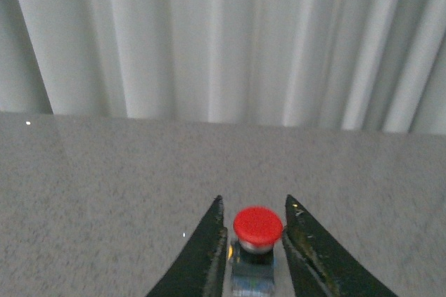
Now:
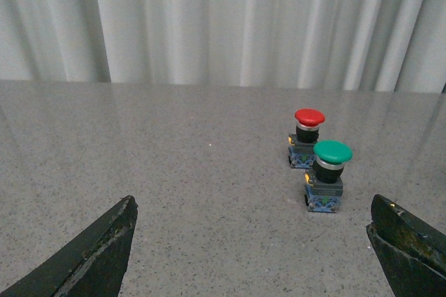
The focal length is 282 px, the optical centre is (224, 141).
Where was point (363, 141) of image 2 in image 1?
[358, 231]
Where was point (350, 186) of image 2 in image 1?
out of view
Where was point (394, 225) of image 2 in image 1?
on the gripper
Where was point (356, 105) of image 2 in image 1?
[355, 157]
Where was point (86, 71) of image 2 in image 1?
[22, 99]
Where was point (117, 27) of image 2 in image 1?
[53, 47]
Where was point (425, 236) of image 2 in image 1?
on the gripper
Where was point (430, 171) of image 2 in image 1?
out of view
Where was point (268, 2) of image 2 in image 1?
[241, 17]
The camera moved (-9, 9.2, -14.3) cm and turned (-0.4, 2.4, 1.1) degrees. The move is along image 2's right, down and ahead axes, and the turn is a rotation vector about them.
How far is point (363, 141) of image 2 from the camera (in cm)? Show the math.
Same point in image 1: (358, 231)
Lens distortion: small
Without the rotation = (358, 231) rotated by (0.4, -2.4, -1.1) degrees = (345, 225)
Shift in y = 225 − 141 = 84 px
Pixels from centre = 225 − 141 = 84 px
Depth = (focal length × move down − pixels from centre × move ahead) / shift = (282 × 9.2 − 84 × (-14.3)) / 84 = (2594.4 − (-1201.2)) / 84 = 3795.6 / 84 = 45.2 cm
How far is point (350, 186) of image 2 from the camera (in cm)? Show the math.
Same point in image 1: out of view, so can't triangulate
Estimated depth ≈ 34.4 cm
